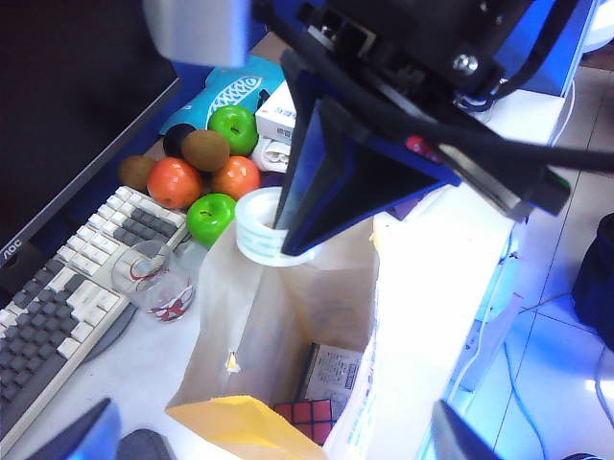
Check: the keyboard at (x=67, y=288) nearer than 900 millimeters to camera? Write 1 for yes and 0 for no.

1

Is the point at (x=288, y=224) more in the foreground than the point at (x=406, y=19)? Write 1 for yes and 0 for no.

0

Straight-line distance, the keyboard at (x=67, y=288) to the point at (x=176, y=347)? Roughly is fine. Answer in a sentence.

The point at (x=176, y=347) lies at a distance from the keyboard at (x=67, y=288) of about 172 millimeters.

depth from camera for the point at (x=460, y=418)
Roughly is fine. Answer in a sentence.

The point at (x=460, y=418) sits 86 millimeters from the camera.

Judge whether the point at (x=599, y=356) lies more than 590 millimeters away from the camera. Write 1 for yes and 0 for no.

1

